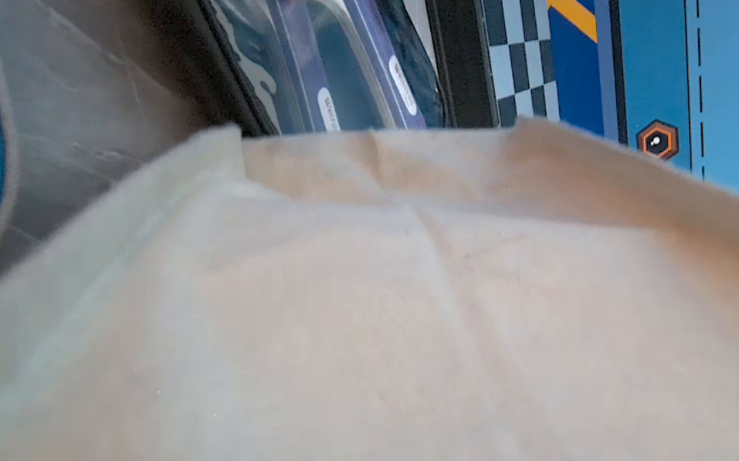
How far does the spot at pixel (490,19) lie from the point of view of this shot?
The camera is 0.398 m from the spot at pixel (490,19).
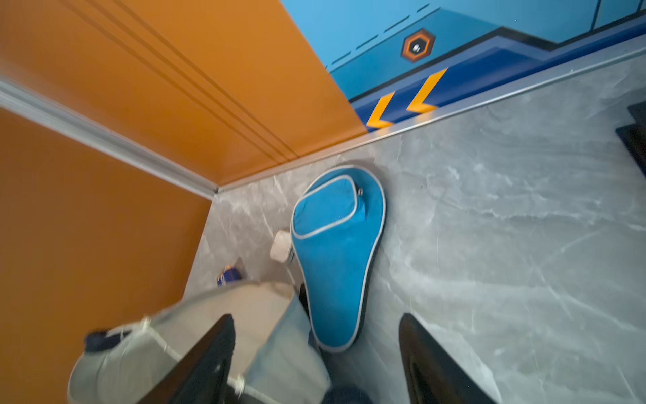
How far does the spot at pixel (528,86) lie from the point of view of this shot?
The camera is 0.332 m from the spot at pixel (528,86).
